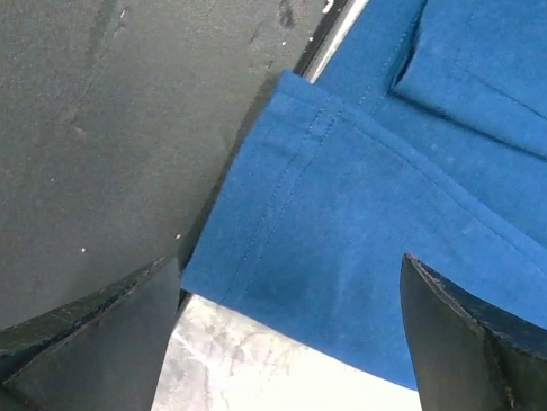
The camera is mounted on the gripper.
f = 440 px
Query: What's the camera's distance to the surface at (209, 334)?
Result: 195mm.
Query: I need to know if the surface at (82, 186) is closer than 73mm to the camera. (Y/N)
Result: N.
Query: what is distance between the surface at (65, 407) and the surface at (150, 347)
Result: 42mm.
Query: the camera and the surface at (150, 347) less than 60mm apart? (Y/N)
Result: N.
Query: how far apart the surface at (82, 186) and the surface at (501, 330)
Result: 148mm.
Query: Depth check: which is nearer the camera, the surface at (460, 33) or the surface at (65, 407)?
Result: The surface at (65, 407).
